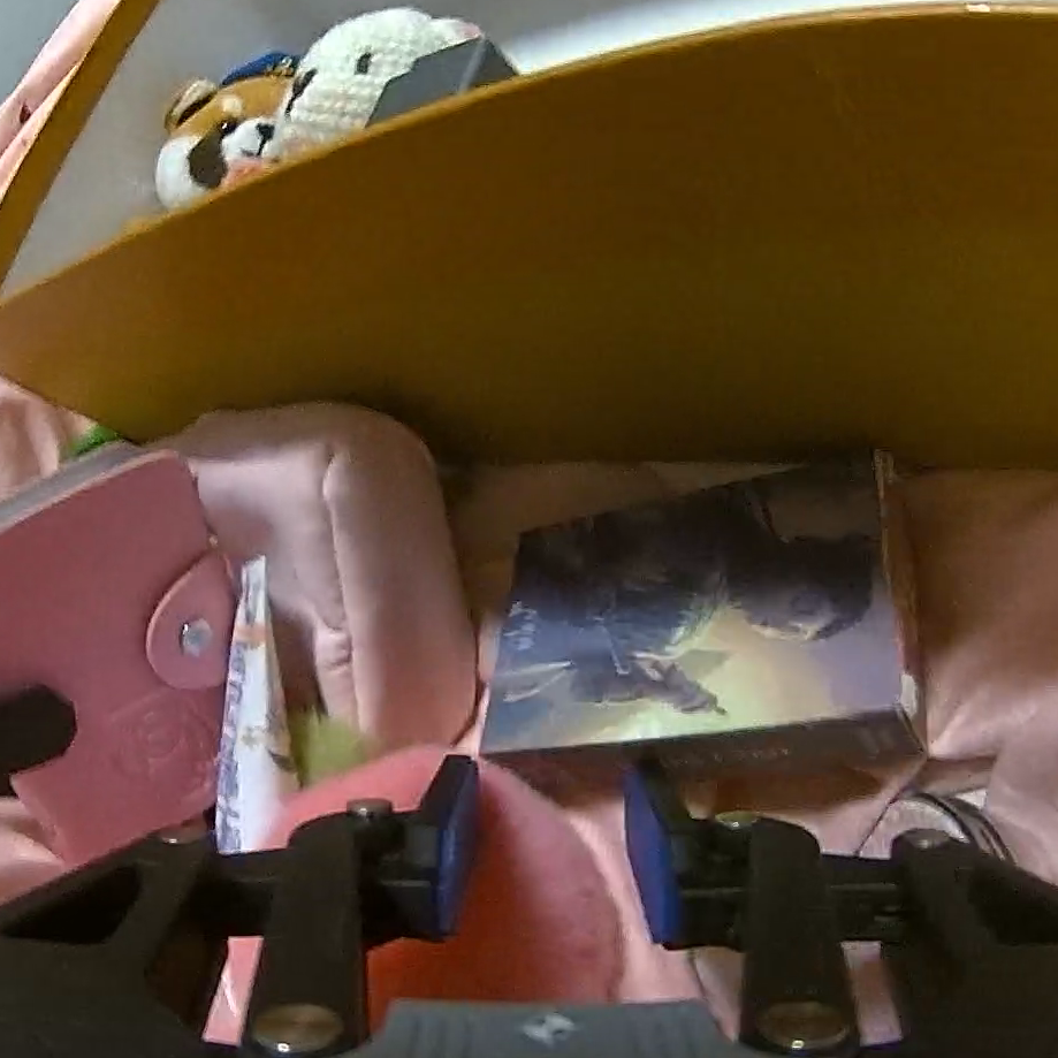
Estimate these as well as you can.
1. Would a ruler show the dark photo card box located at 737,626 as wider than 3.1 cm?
Yes
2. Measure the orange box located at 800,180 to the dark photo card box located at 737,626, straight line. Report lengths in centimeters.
8.5 cm
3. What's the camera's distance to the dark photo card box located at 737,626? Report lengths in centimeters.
Approximately 15.7 cm.
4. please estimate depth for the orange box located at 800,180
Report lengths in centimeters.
About 9.4 cm.
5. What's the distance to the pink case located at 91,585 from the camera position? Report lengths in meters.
Approximately 0.177 m.
